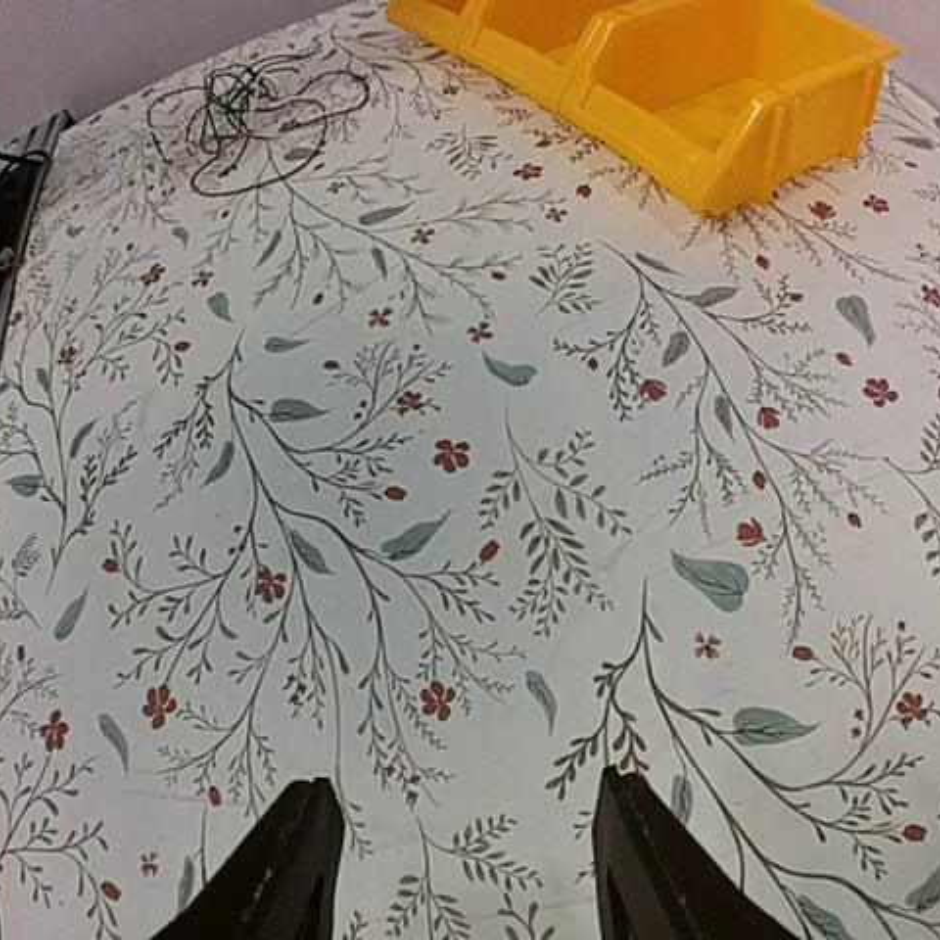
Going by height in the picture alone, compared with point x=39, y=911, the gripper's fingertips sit higher.
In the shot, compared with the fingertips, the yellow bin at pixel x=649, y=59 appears higher.
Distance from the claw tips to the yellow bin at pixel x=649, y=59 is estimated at 40.7 centimetres.
